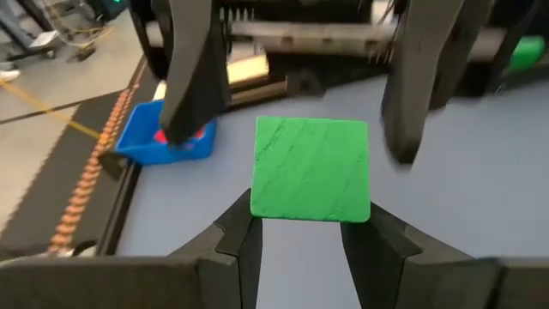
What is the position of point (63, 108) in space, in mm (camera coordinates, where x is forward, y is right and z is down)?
(2499, -1944, -441)

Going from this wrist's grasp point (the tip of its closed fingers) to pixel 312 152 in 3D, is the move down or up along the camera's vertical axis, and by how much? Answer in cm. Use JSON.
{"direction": "up", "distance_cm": 2.0}

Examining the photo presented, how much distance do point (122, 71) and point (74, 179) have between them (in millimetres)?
1327

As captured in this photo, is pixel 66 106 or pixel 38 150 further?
pixel 66 106

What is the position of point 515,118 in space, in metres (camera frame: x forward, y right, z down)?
(0.373, 0.324, -0.053)

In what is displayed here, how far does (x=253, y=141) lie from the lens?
45.9 centimetres

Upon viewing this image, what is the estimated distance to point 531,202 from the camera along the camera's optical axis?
30.0 cm

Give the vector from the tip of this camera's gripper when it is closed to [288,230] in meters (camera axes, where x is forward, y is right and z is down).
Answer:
(0.237, 0.005, 0.072)

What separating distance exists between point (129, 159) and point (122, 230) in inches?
5.00

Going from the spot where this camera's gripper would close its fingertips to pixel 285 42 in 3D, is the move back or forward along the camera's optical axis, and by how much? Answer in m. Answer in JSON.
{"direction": "forward", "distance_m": 0.030}

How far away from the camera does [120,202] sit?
0.423 m

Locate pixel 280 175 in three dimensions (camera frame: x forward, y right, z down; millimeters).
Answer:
(72, 1, 5)

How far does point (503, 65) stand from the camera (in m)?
0.128

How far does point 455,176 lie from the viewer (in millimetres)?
340

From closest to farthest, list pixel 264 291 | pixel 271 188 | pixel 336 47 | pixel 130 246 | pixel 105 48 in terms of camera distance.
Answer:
1. pixel 271 188
2. pixel 336 47
3. pixel 264 291
4. pixel 130 246
5. pixel 105 48

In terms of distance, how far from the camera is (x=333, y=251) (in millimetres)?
316

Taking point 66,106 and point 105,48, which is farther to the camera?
point 105,48

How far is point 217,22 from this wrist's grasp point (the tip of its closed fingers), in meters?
0.084

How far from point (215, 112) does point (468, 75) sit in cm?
12.6

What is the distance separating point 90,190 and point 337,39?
1975mm

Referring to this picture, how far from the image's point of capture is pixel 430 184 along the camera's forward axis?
34.1 cm

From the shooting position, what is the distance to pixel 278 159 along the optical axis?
0.240 feet

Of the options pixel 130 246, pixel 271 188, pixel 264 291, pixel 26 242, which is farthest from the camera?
pixel 26 242

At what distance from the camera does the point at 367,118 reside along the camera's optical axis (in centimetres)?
43.5

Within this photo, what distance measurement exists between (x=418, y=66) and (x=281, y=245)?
28.7 cm

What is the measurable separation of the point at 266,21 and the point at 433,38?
0.256ft

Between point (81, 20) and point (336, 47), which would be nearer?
point (336, 47)
